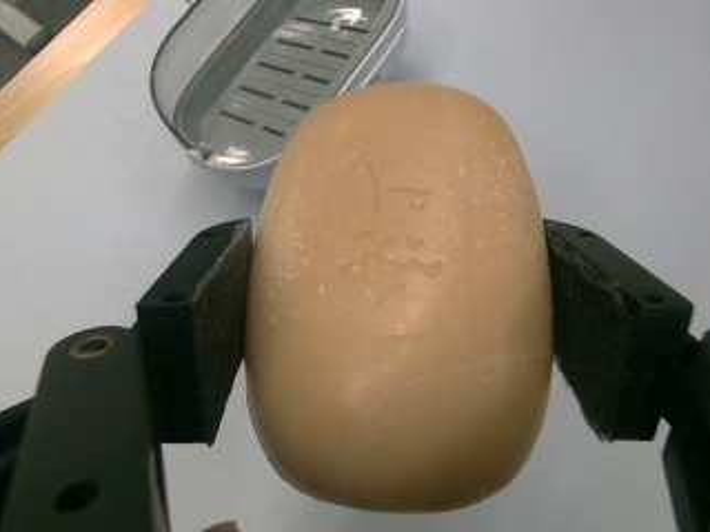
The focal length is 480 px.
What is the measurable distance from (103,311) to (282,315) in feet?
0.64

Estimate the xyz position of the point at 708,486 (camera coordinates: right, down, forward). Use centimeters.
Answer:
(4.9, 3.0, 6.5)

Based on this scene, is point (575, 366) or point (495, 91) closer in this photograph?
point (575, 366)

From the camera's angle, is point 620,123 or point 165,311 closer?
point 165,311

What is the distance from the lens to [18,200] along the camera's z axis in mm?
272

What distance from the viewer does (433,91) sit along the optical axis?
106mm

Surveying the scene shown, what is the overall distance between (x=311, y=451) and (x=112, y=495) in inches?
1.45

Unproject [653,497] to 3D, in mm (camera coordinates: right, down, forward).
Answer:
(119, 93, 189)

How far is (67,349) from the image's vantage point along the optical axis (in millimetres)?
72

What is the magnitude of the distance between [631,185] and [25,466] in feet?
0.82

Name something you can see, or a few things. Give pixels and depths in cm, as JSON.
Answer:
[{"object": "dish", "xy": [274, 76], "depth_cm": 23.1}]

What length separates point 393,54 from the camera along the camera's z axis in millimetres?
216

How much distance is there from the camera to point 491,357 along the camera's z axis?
0.08 m

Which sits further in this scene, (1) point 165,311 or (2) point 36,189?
(2) point 36,189

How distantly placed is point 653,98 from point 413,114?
204 millimetres

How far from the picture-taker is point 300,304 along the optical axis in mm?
87

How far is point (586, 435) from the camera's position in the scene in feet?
0.65

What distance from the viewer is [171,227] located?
0.26 m
